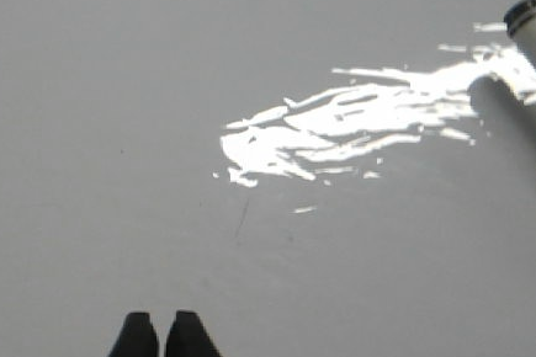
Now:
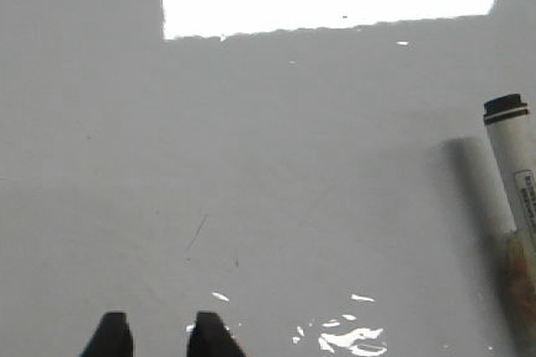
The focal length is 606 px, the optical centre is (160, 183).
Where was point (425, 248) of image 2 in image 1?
[492, 182]
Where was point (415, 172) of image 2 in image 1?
[458, 112]
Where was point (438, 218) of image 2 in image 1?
[497, 150]
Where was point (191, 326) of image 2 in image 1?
[254, 311]
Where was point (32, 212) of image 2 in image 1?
[77, 227]
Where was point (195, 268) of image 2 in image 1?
[247, 251]
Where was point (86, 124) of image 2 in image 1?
[117, 139]
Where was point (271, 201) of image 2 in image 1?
[312, 170]
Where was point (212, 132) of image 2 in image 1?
[238, 120]
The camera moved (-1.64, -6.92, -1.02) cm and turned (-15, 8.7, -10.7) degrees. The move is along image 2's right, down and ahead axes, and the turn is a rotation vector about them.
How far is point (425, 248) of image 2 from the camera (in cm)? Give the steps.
In image 1: (492, 182)
Lens distortion: small
Corrected for the turn = (492, 182) rotated by (15, -8.7, 10.7) degrees = (396, 78)
Shift in y = 78 − 248 = -170 px
Pixels from centre = 78 − 183 = -105 px
Depth = (focal length × move down − pixels from centre × move ahead) / shift = (606 × (-6.92) − (-105) × (-1.02)) / (-170) = (-4193.52 − 107.1) / (-170) = -4300.62 / (-170) = 25.3 cm
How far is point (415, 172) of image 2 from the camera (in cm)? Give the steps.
In image 1: (458, 112)
Lens distortion: small
Corrected for the turn = (458, 112) rotated by (15, -8.7, 10.7) degrees = (386, 2)
Shift in y = 2 − 172 = -170 px
Pixels from centre = 2 − 183 = -181 px
Depth = (focal length × move down − pixels from centre × move ahead) / shift = (606 × (-6.92) − (-181) × (-1.02)) / (-170) = (-4193.52 − 184.62) / (-170) = -4378.14 / (-170) = 25.8 cm
